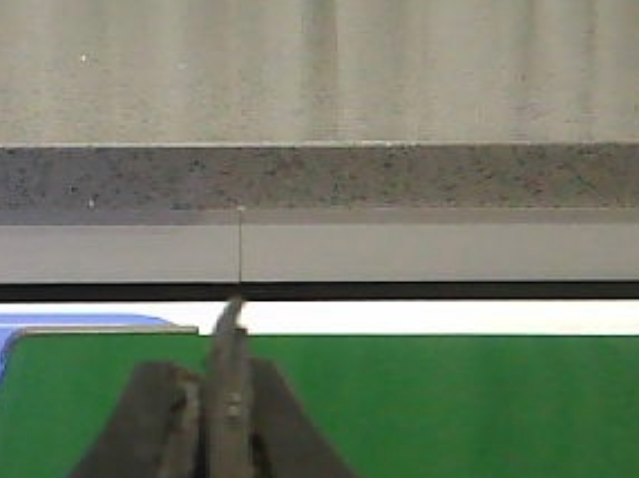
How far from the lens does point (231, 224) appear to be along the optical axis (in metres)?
0.623

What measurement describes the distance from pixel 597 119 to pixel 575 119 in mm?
13

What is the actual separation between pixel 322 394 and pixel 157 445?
1.022 feet

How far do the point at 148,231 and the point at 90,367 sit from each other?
21.1cm

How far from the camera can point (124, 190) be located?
23.88 inches

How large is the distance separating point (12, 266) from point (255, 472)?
0.556 m

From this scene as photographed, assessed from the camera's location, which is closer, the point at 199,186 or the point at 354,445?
the point at 354,445

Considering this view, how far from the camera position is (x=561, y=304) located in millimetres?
651

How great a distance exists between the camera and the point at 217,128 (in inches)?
24.71

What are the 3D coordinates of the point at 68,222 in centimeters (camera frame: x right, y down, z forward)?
(-14.3, -0.9, 61.3)

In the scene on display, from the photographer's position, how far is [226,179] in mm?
608

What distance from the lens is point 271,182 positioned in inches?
24.07

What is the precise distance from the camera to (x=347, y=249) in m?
0.638

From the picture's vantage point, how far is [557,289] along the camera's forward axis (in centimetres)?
66.0

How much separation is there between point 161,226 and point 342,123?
12.2 cm

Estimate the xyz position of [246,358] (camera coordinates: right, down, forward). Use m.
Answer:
(-0.008, 0.013, 0.119)

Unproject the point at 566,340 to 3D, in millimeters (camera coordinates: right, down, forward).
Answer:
(97, 40, 452)

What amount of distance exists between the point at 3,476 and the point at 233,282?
0.988 ft

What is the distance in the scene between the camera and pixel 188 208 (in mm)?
616
